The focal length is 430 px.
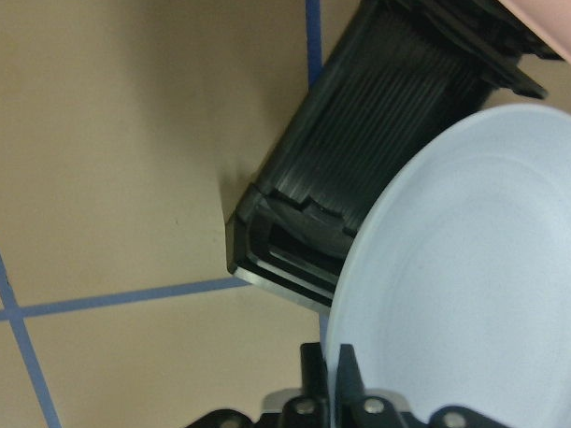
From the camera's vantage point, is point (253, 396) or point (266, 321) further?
point (253, 396)

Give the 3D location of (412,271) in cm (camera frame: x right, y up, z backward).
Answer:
(5.1, -2.3, -17.4)

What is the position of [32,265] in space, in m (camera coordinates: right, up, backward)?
(-0.178, -0.037, -0.307)

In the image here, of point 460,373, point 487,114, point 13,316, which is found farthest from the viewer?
point 13,316

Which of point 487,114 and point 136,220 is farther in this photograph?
point 136,220

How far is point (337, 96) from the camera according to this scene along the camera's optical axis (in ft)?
0.923

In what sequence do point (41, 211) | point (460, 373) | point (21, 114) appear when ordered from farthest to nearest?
point (41, 211) > point (21, 114) > point (460, 373)

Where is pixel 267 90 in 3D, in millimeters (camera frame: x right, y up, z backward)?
(-12, 83, -290)

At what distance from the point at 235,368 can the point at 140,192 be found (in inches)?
6.61

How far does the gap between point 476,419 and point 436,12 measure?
0.753 ft

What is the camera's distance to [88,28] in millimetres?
263

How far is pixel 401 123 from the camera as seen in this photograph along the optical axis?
0.962 ft

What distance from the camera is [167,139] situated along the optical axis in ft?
0.957

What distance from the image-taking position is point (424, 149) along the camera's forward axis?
15.9 centimetres

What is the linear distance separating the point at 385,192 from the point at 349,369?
0.062 metres

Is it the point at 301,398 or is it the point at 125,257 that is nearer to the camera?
the point at 301,398

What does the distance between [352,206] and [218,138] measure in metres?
0.105

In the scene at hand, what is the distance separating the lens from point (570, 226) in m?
0.207

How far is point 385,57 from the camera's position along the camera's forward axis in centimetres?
27.8

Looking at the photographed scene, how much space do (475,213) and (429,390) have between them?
7.8cm

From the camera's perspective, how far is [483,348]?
0.646 feet

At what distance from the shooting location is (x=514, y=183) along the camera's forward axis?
0.188m

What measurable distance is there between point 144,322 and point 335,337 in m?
0.232
